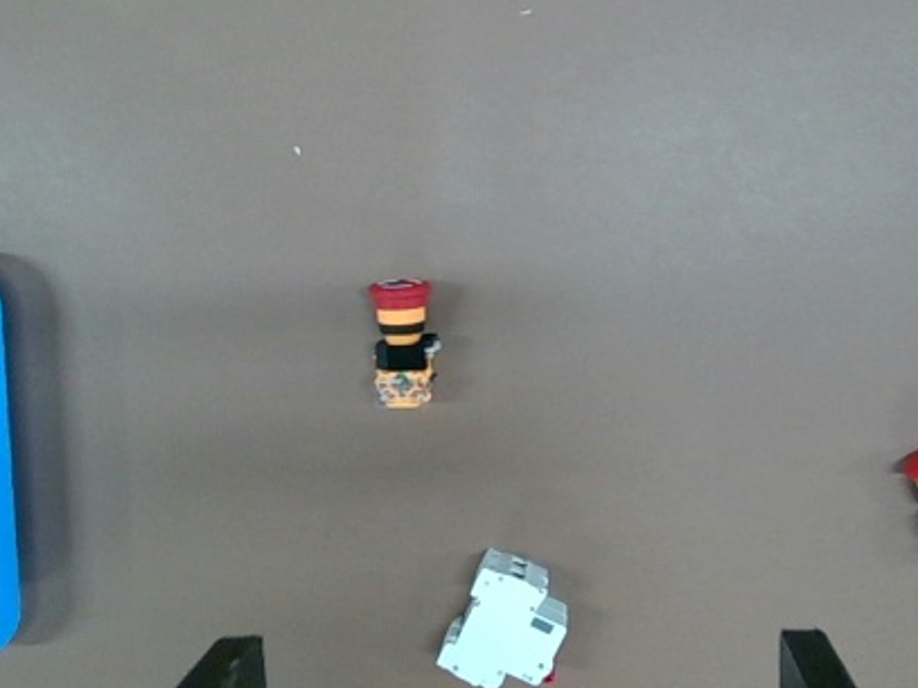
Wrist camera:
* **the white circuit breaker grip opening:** 0.062 m
